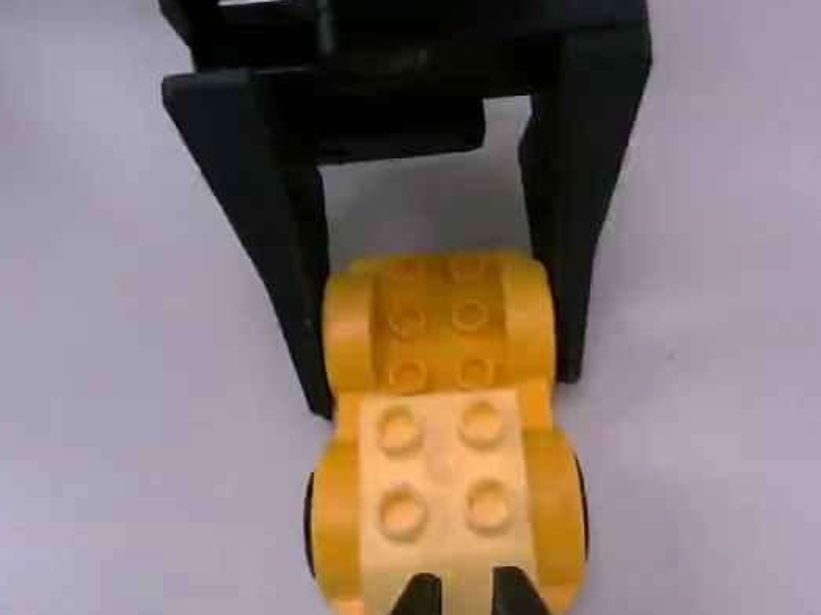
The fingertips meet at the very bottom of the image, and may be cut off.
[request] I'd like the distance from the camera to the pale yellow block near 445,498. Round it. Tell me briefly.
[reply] 12 cm.
